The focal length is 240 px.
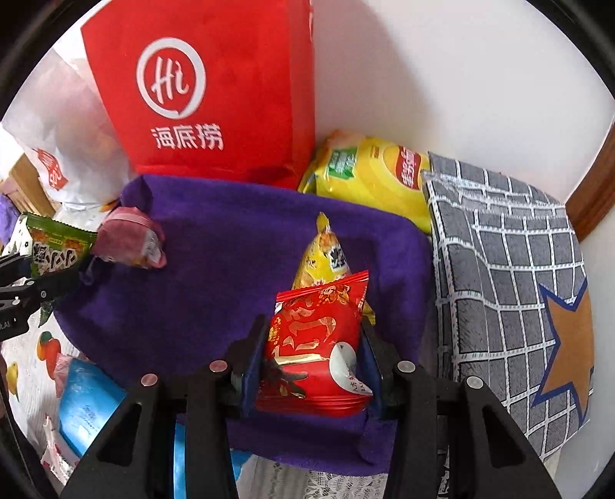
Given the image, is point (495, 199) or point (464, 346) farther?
point (495, 199)

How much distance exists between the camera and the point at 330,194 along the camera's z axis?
221 millimetres

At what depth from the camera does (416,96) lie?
205mm

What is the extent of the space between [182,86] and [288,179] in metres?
0.135

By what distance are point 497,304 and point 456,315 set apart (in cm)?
7.3

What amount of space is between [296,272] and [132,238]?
0.158 metres

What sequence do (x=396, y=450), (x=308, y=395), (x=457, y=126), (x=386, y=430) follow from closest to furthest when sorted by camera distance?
(x=396, y=450) → (x=308, y=395) → (x=386, y=430) → (x=457, y=126)

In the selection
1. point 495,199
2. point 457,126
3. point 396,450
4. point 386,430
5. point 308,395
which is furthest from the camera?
point 457,126

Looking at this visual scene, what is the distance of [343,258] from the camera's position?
0.519 ft

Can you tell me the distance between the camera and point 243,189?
218 millimetres

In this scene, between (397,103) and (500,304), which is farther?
(397,103)

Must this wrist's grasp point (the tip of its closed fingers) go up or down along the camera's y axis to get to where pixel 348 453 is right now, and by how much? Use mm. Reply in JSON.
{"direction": "down", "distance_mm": 84}

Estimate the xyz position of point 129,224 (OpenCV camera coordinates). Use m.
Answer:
(-0.169, -0.034, 0.169)

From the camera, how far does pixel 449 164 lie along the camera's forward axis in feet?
0.702

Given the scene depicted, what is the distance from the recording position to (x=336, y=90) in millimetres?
222

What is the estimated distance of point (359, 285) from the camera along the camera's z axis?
4.37 inches

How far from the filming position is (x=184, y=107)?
0.504ft

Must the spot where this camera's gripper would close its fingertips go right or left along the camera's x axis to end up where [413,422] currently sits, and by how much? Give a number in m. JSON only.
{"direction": "right", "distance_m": 0.027}

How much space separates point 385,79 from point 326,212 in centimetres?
17.3

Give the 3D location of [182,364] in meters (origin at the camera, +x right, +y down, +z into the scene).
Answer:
(-0.104, 0.083, 0.156)

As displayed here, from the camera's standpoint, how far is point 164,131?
0.178 meters

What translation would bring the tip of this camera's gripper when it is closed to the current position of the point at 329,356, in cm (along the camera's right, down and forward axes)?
(0.5, -0.1, -4.6)

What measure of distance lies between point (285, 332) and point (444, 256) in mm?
128

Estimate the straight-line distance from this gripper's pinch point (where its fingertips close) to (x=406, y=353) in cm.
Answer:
6.5

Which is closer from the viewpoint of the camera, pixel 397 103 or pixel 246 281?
pixel 246 281

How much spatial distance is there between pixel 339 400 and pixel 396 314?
100mm

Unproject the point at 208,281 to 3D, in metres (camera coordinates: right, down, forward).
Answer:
(-0.091, 0.018, 0.196)
